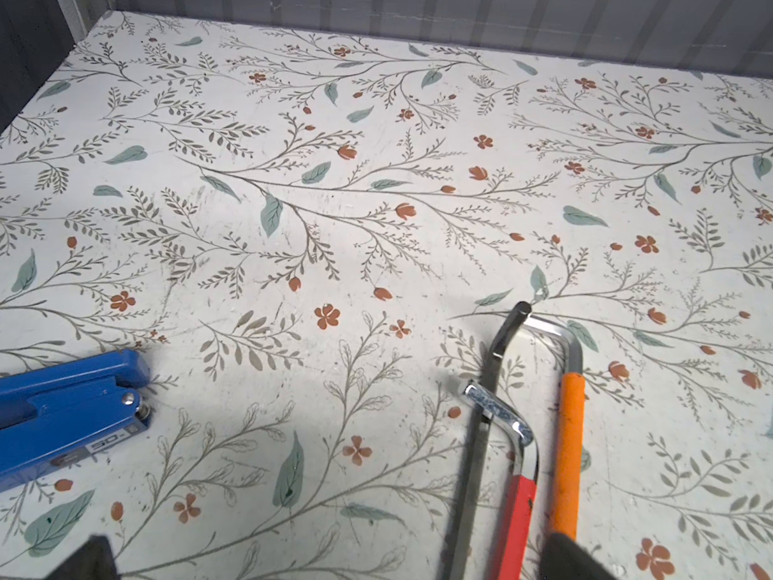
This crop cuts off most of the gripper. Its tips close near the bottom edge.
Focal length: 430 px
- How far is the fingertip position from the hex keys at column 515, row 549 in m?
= 0.140
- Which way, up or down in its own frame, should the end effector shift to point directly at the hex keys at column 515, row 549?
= down
